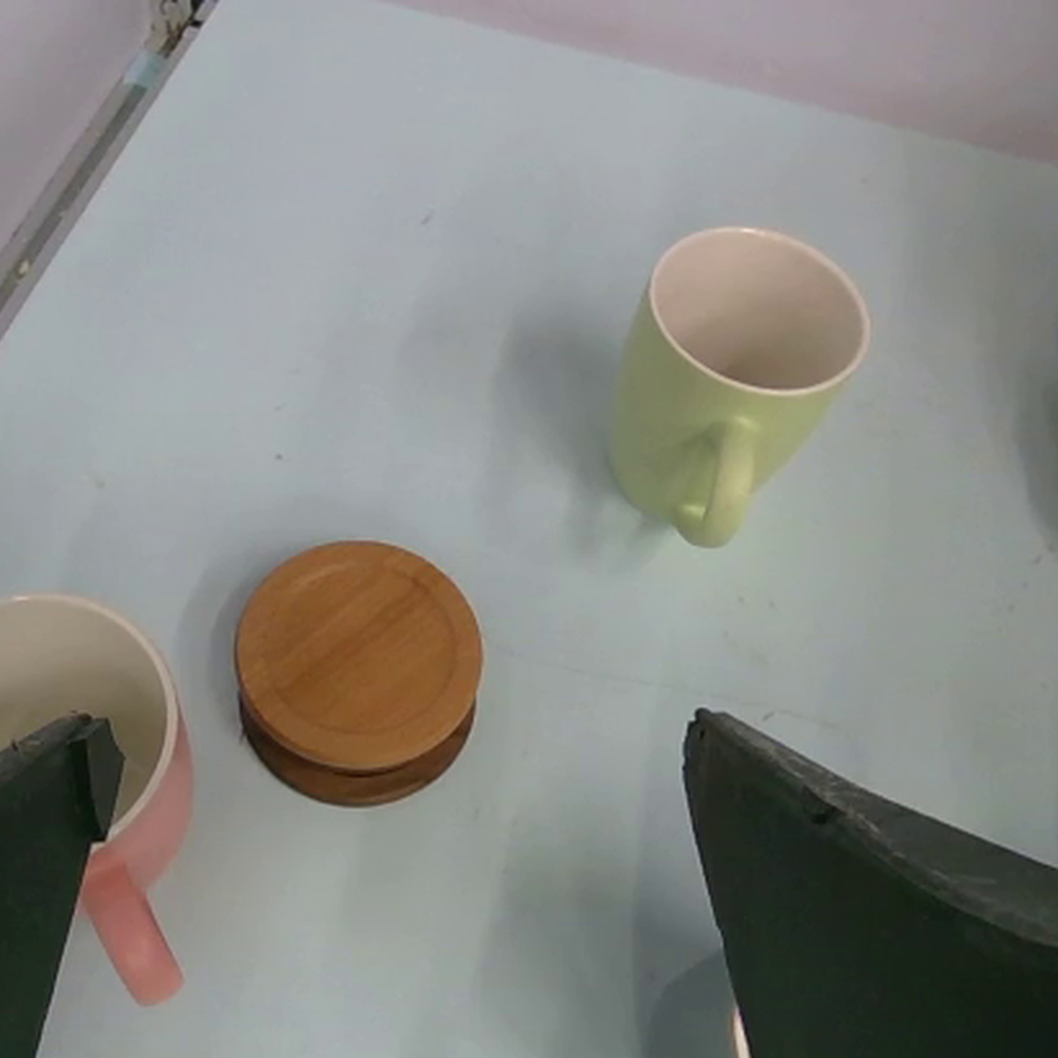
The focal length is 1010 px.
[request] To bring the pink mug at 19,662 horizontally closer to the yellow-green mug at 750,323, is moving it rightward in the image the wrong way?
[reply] no
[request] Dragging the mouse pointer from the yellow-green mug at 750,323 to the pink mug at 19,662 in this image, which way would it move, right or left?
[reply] left
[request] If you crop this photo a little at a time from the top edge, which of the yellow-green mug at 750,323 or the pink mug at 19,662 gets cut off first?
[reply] the yellow-green mug
